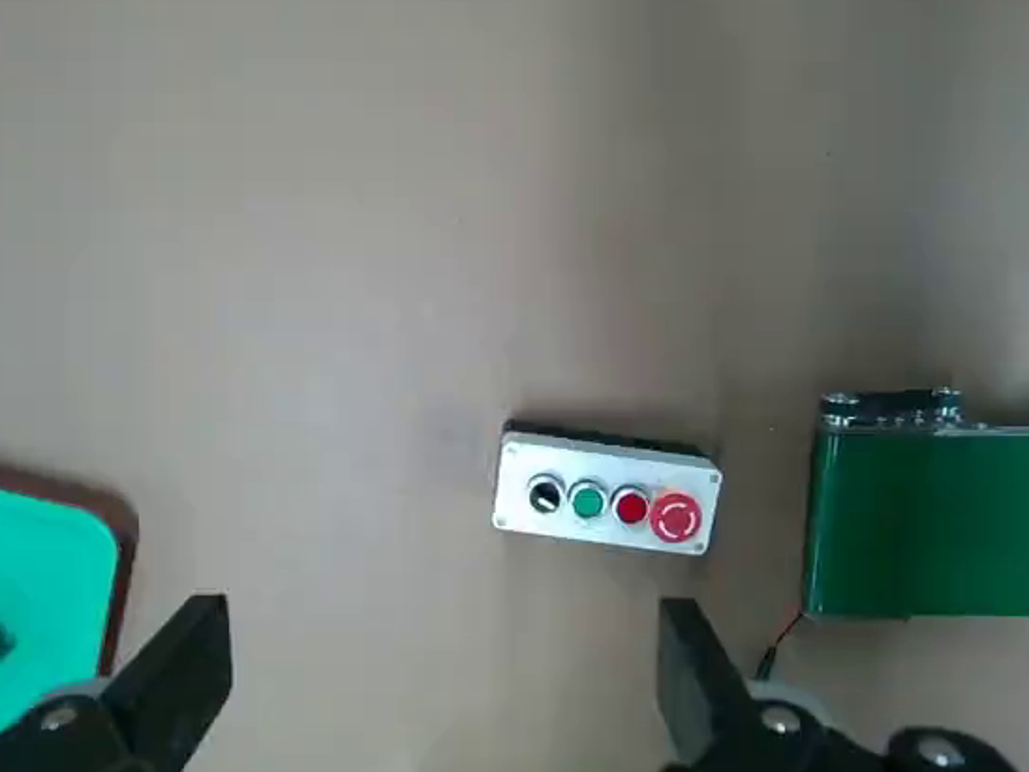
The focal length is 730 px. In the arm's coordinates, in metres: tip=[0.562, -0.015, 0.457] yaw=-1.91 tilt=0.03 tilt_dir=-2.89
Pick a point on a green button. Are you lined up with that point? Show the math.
Green button: pixel (586, 498)
Where the gripper would land: (476, 348)
Offset right in the image ≈ 0.084 m
Offset up in the image ≈ -0.105 m
Image right, in the arm's axes = (cos(yaw), sin(yaw)) = (cos(-1.91), sin(-1.91)) = (-0.333, -0.943)
Image up, in the arm's axes = (-sin(yaw), cos(yaw)) = (0.943, -0.333)
Move = offset right × image right + offset up × image up = 0.084 × (-0.333, -0.943) + (-0.105) × (0.943, -0.333) = (-0.127, -0.044) m
Goal = tip + move = (0.562, -0.015) + (-0.127, -0.044) = (0.435, -0.059) m
Distance to move = √((-0.127)² + (-0.044)²) = 0.134 m
Lined up (within 0.02 m)? 0.134 ≥ 0.02, so no
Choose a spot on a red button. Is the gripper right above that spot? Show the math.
Red button: pixel (675, 511)
Where the gripper would land: (476, 348)
Offset right in the image ≈ 0.149 m
Offset up in the image ≈ -0.114 m
Image right, in the arm's axes = (cos(yaw), sin(yaw)) = (cos(-1.91), sin(-1.91)) = (-0.333, -0.943)
Image up, in the arm's axes = (-sin(yaw), cos(yaw)) = (0.943, -0.333)
Move = offset right × image right + offset up × image up = 0.149 × (-0.333, -0.943) + (-0.114) × (0.943, -0.333) = (-0.157, -0.103) m
Goal = tip + move = (0.562, -0.015) + (-0.157, -0.103) = (0.405, -0.118) m
Distance to move = √((-0.157)² + (-0.103)²) = 0.188 m
Lined up (within 0.02 m)? 0.188 ≥ 0.02, so no
